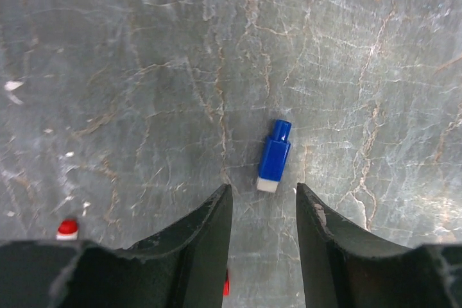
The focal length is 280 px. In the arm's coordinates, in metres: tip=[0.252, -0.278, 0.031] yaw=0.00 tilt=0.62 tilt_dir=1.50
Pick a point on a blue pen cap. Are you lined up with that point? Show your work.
Blue pen cap: at (274, 157)
Where the gripper would land if lowered vertically: (263, 184)
Gap right in the picture ≈ 0.006 m
Gap up in the picture ≈ 0.016 m
Picture right, in the arm's axes = (cos(yaw), sin(yaw)) = (cos(0.00), sin(0.00)) = (1.000, 0.000)
Picture up, in the arm's axes = (-sin(yaw), cos(yaw)) = (0.000, 1.000)
Move = gap right × picture right + gap up × picture up = 0.006 × (1.000, 0.000) + 0.016 × (0.000, 1.000) = (0.006, 0.016) m
Goal = tip + move = (0.252, -0.278) + (0.006, 0.016) = (0.258, -0.262) m
Distance to move = √(0.006² + 0.016²) = 0.017 m
Lined up (within 0.02 m)? 0.017 < 0.02, so yes
